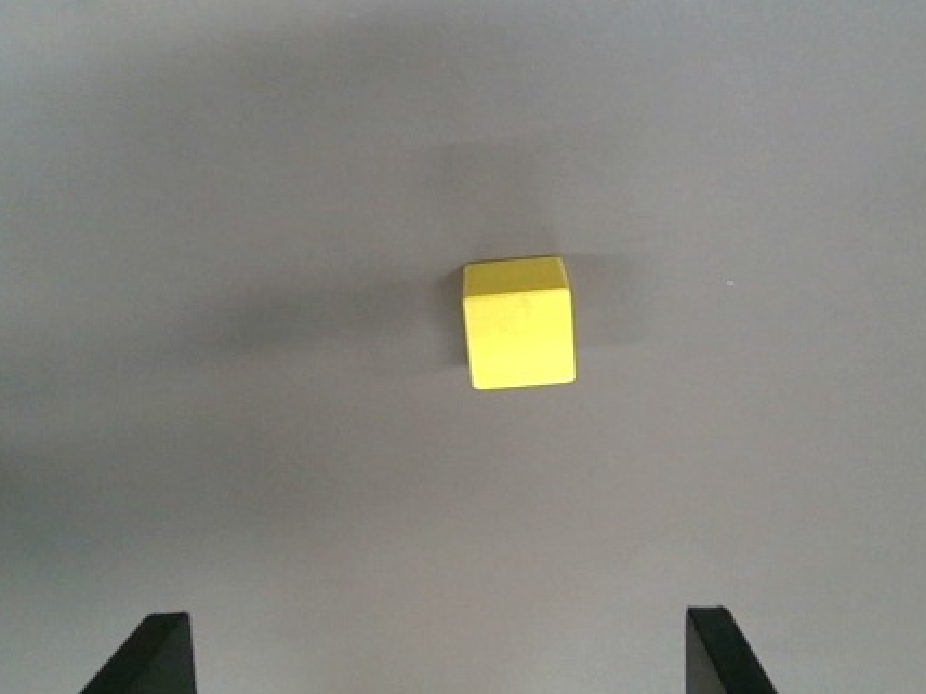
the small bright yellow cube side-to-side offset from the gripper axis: right by 2.3 cm
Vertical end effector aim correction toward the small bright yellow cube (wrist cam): up
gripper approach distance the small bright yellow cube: 23.1 cm
